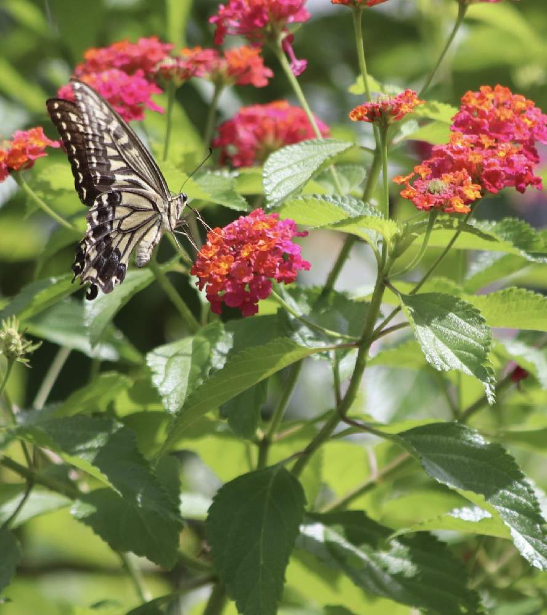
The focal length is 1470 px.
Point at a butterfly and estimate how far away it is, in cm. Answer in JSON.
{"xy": [112, 188], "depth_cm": 45.7}
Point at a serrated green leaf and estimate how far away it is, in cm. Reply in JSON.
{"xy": [236, 380], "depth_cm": 39.2}
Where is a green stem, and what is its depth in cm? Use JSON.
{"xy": [301, 99], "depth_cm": 45.4}
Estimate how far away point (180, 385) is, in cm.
40.9
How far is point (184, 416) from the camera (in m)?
0.393
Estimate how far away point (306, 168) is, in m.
0.416
